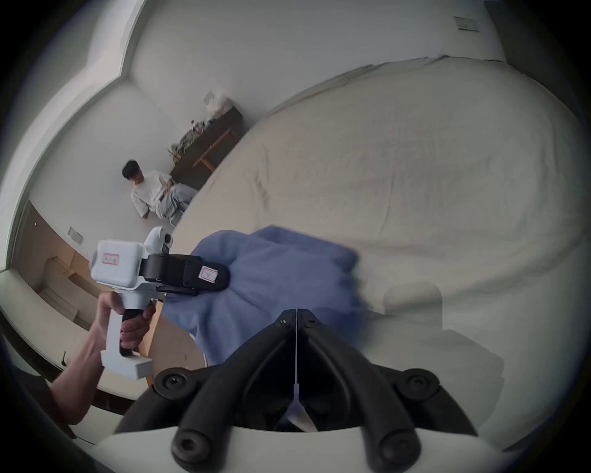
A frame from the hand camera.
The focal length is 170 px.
The camera is separated from pixel (350,241) by 0.192 meters.
From where the picture was taken, pixel (233,289) is about 0.207 meters away.
Pixel (281,270) and pixel (195,178) sit about 1.647 meters from each other.
Comparing pixel (397,192) with pixel (189,191), the nearer to the camera is pixel (397,192).
The z-distance from the camera to pixel (195,178) is 1.415 meters.
In this image, the depth of pixel (319,243) is roughly 0.198 meters.
